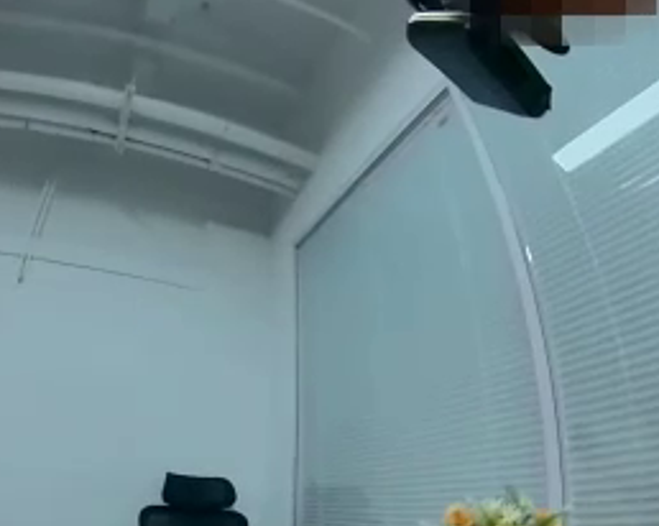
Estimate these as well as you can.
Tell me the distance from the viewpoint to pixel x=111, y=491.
The z-distance from the camera to pixel x=111, y=491 is 3.8 ft.
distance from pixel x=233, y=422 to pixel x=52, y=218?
The real-world distance between pixel x=233, y=422 and pixel x=52, y=218 is approximately 4.5 ft.
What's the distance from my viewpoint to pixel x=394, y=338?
Pixel x=394, y=338 is at a depth of 4.2 ft.
